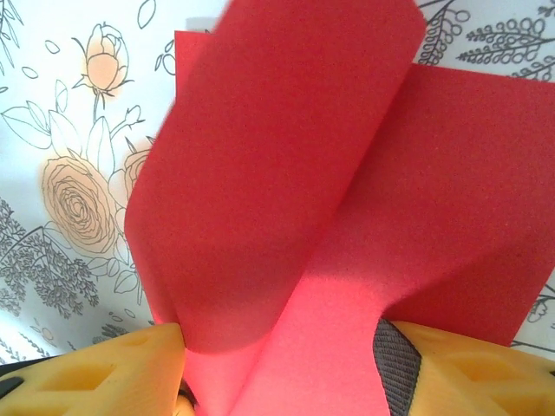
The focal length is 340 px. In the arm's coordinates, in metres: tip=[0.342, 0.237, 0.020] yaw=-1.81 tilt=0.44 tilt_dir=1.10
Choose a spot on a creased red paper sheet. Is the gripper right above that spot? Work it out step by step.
Creased red paper sheet: pixel (264, 138)
Going straight down, the gripper lands at: (294, 320)
Error right in the image ≈ -0.003 m
Error up in the image ≈ 0.054 m
Image right, in the arm's axes = (cos(yaw), sin(yaw)) = (cos(-1.81), sin(-1.81)) = (-0.237, -0.972)
Image up, in the arm's axes = (-sin(yaw), cos(yaw)) = (0.972, -0.237)
Move = error right × image right + error up × image up = -0.003 × (-0.237, -0.972) + 0.054 × (0.972, -0.237) = (0.053, -0.010) m
New position = tip + move = (0.342, 0.237) + (0.053, -0.010) = (0.395, 0.227) m
Length of the move = √(0.053² + (-0.010)²) = 0.054 m
Lined up (within 0.02 m)? 0.054 ≥ 0.02, so no
